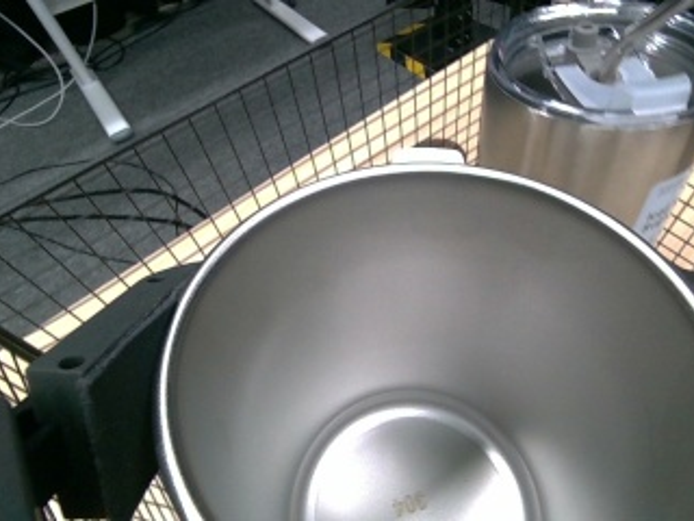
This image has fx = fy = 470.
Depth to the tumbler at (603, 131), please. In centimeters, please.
Approximately 15 cm.
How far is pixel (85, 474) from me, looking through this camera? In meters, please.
Estimated at 0.06 m.
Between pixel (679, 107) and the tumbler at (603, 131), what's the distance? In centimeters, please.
Estimated: 2 cm.
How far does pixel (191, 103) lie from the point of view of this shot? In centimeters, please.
Depth: 159 cm.
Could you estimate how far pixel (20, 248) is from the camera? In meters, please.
I'd estimate 1.28 m.
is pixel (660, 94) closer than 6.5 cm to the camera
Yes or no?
no
